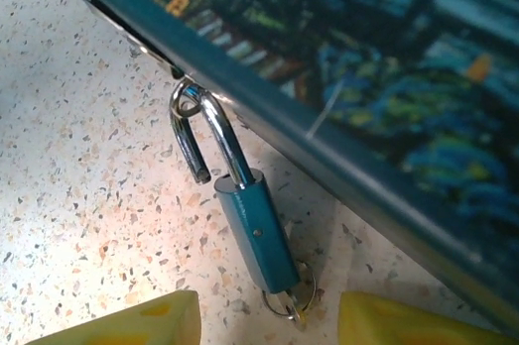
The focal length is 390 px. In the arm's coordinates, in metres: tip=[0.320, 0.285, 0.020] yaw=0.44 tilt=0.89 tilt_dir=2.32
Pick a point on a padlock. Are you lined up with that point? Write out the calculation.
Padlock: at (243, 189)
Where the gripper would land if lowered vertically: (280, 311)
Offset right in the picture ≈ 0.002 m
Offset up in the picture ≈ 0.023 m
Picture right, in the arm's axes = (cos(yaw), sin(yaw)) = (cos(0.44), sin(0.44)) = (0.905, 0.426)
Picture up, in the arm's axes = (-sin(yaw), cos(yaw)) = (-0.426, 0.905)
Move = offset right × picture right + offset up × picture up = 0.002 × (0.905, 0.426) + 0.023 × (-0.426, 0.905) = (-0.008, 0.022) m
New position = tip + move = (0.320, 0.285) + (-0.008, 0.022) = (0.312, 0.307) m
Distance to move = √((-0.008)² + 0.022²) = 0.023 m
Lined up (within 0.02 m)? 0.023 ≥ 0.02, so no
